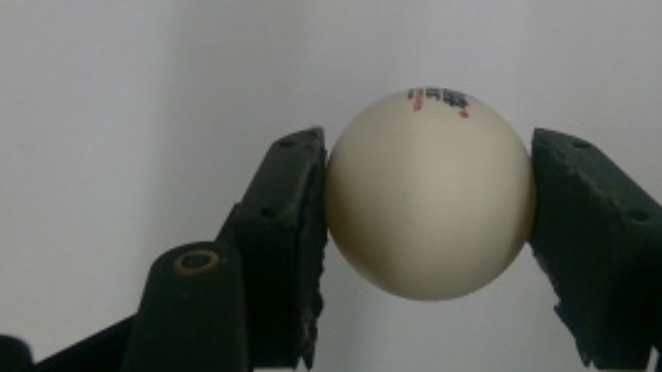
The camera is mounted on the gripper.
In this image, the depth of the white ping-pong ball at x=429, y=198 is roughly 8 cm.
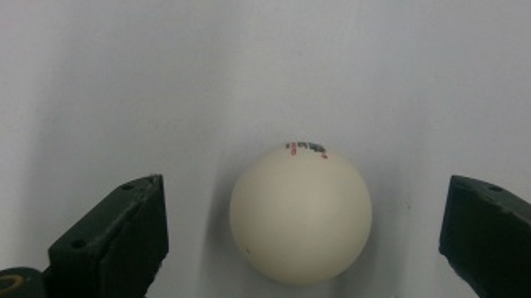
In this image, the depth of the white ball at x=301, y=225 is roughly 9 cm.
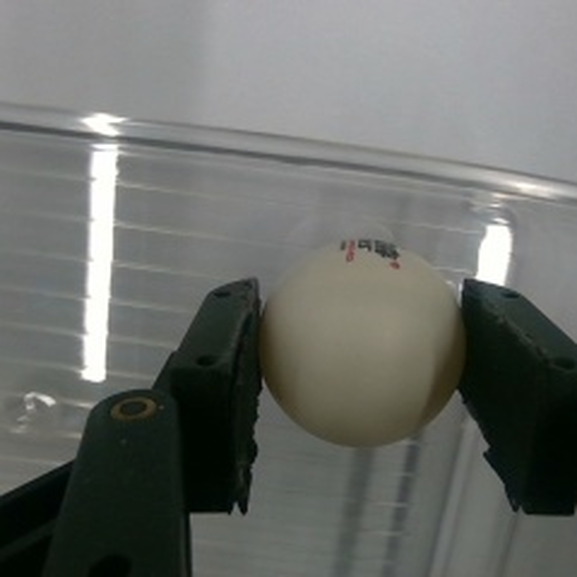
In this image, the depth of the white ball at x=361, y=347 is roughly 7 cm.
